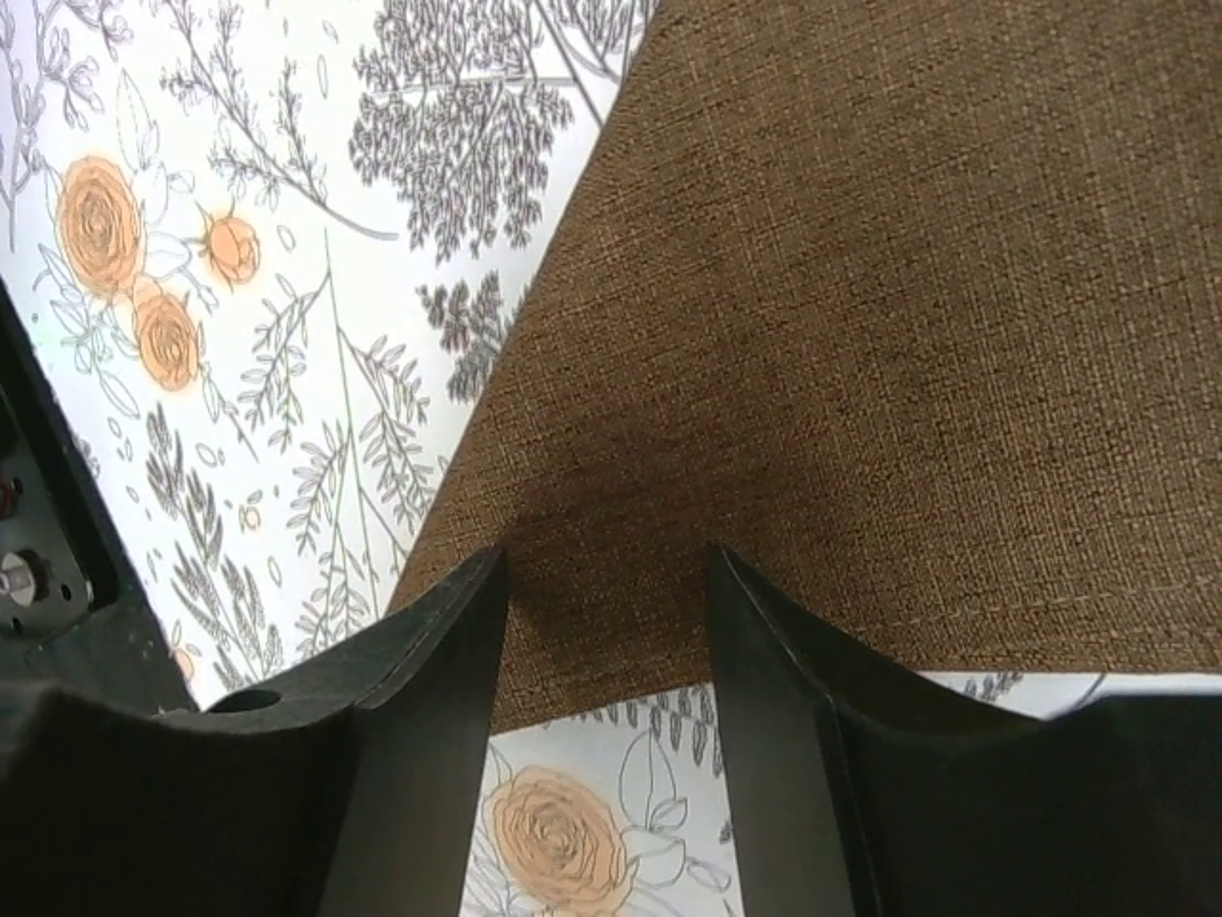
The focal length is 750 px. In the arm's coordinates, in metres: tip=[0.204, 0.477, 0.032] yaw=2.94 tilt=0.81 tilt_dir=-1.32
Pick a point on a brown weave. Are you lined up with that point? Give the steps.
Brown weave: at (871, 323)
Spot straight below the gripper: (623, 552)
Error right in the image ≈ 0.048 m
Error up in the image ≈ 0.046 m
Image right, in the arm's axes = (cos(yaw), sin(yaw)) = (cos(2.94), sin(2.94)) = (-0.980, 0.200)
Image up, in the arm's axes = (-sin(yaw), cos(yaw)) = (-0.200, -0.980)
Move = error right * image right + error up * image up = 0.048 * (-0.980, 0.200) + 0.046 * (-0.200, -0.980) = (-0.056, -0.035) m
Target = tip + move = (0.204, 0.477) + (-0.056, -0.035) = (0.148, 0.442) m
Distance to move = sqrt((-0.056)^2 + (-0.035)^2) = 0.066 m
Lined up (within 0.02 m)? 0.066 >= 0.02, so no
